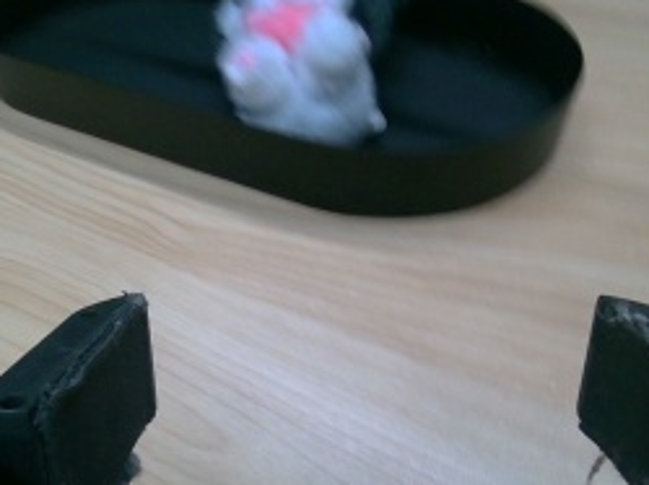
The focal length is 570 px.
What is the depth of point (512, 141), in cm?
18.9
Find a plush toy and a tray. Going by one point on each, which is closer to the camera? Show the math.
Plush toy: pixel (297, 50), depth ≈ 18.8 cm
Tray: pixel (97, 60), depth ≈ 28.5 cm
Depths: 18.8 < 28.5
Closer: plush toy
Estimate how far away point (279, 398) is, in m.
0.156
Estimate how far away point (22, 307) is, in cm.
17.9
